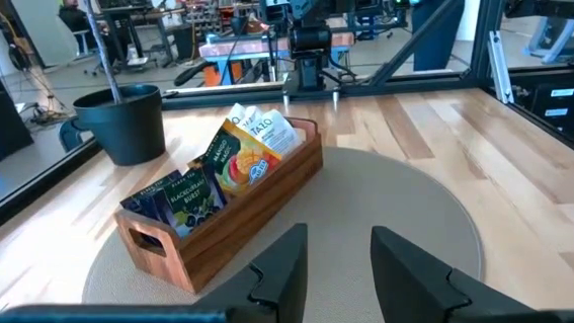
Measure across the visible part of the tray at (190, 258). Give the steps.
Physical size: about 24.5 cm
Edges: (134, 264), (322, 162)
Size in pixels = sqrt((322 - 134)^2 + (264 - 162)^2) = 214 px
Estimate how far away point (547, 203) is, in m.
0.35
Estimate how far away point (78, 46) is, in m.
4.46
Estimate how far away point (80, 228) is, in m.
0.38
